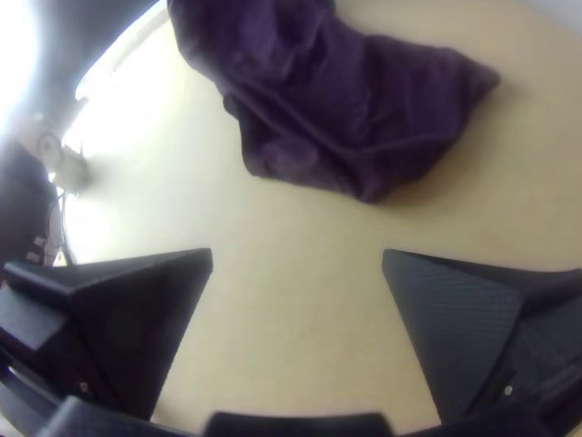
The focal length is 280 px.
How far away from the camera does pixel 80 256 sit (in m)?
0.333

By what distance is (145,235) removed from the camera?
29.5 centimetres

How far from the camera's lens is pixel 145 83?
1.422 feet

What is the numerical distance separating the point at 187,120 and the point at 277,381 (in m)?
0.322

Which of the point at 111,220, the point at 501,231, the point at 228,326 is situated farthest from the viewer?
the point at 111,220

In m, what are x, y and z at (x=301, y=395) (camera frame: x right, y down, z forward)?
(0.007, 0.141, 0.188)

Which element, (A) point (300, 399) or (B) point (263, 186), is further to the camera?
(B) point (263, 186)

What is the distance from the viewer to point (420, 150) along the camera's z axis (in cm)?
20.4

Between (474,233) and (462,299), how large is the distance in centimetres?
16.0

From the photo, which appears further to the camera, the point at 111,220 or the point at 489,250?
the point at 111,220

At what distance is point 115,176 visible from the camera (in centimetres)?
35.8

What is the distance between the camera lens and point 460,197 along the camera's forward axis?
19.5 cm

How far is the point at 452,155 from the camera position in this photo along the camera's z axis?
207 millimetres

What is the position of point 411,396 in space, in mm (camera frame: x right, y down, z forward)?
(86, 135, 161)

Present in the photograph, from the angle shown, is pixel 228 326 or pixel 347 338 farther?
pixel 228 326

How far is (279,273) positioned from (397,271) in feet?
0.475

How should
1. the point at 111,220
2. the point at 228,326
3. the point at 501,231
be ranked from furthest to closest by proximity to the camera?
the point at 111,220
the point at 228,326
the point at 501,231

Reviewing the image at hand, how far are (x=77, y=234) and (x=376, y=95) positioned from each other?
469mm

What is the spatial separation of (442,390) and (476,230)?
0.528ft

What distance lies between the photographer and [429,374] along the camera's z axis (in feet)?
0.233

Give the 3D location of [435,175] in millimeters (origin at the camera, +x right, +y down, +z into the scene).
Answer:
(121, -34, 208)

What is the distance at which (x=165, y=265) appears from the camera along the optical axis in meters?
0.075

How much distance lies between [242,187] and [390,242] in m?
0.149
